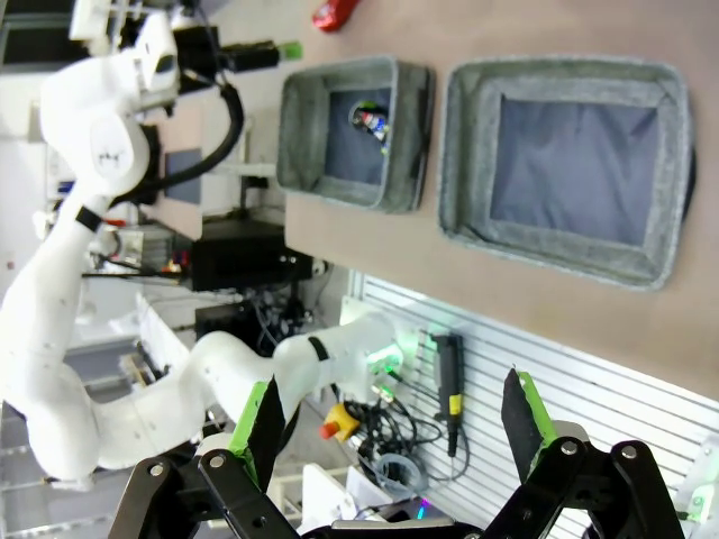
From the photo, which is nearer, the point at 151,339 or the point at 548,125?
the point at 548,125

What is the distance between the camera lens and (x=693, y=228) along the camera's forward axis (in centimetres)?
32.7

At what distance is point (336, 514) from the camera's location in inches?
37.26

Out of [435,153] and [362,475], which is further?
[362,475]

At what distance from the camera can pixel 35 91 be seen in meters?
4.06

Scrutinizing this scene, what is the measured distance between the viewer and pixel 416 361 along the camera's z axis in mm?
837

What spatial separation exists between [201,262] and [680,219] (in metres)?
1.73

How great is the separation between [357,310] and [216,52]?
2.144 ft

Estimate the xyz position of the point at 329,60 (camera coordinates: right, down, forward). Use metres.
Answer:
(-0.052, -0.426, 0.722)

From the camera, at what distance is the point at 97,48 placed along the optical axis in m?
3.90

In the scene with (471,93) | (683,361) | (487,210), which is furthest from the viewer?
(487,210)

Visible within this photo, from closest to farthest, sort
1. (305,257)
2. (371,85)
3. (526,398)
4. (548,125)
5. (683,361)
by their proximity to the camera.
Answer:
(526,398) → (683,361) → (548,125) → (371,85) → (305,257)

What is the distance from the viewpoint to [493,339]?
70.5cm

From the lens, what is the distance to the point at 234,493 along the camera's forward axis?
85 millimetres

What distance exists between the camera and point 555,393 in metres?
0.62

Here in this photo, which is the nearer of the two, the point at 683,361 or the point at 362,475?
the point at 683,361

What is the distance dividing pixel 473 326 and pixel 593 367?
23.9cm

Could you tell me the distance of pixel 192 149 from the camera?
65.08 inches

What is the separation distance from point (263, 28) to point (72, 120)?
9.268ft

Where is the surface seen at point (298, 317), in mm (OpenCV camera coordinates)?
(-370, 237, 2590)

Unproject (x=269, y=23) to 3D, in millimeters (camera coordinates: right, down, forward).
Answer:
(-636, -1863, 2546)

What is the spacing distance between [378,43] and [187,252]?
1.41 metres

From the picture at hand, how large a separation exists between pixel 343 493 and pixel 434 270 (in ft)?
2.13
